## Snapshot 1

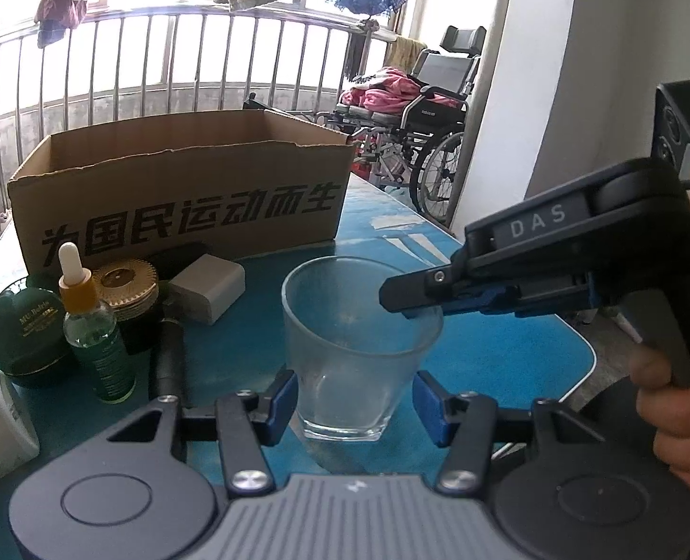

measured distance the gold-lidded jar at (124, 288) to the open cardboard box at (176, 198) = 9.0 centimeters.
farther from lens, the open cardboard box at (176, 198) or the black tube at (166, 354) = The open cardboard box.
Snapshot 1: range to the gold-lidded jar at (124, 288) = 20.1 centimeters.
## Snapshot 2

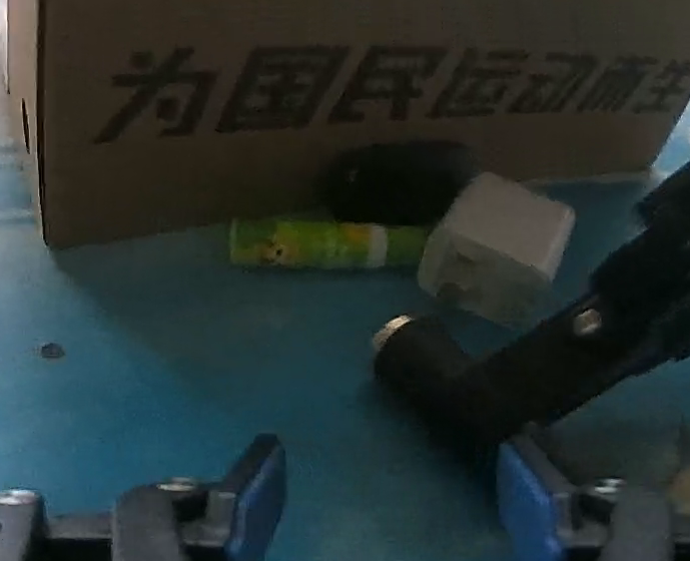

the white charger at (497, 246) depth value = 24.4 centimeters.
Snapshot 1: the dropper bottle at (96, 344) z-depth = 15.3 centimeters.
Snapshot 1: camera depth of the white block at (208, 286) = 24.3 centimeters.
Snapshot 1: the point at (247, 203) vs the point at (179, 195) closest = The point at (179, 195).
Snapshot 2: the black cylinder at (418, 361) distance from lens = 20.5 centimeters.
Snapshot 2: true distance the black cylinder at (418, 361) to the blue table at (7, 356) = 11.8 centimeters.
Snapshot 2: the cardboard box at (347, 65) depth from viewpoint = 24.1 centimeters.
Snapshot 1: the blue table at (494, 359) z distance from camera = 26.4 centimeters.
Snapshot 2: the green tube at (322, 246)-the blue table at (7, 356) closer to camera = The blue table.
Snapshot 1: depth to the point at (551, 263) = 10.7 centimeters.
